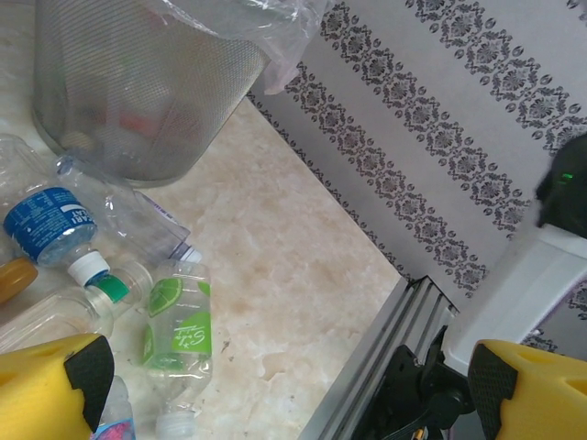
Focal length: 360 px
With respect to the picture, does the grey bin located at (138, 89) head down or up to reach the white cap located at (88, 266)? Down
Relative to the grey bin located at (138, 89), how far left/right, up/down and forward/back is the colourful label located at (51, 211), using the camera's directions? Left by 3 inches, down by 5 inches, back by 1 inch
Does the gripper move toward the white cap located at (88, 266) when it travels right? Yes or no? No
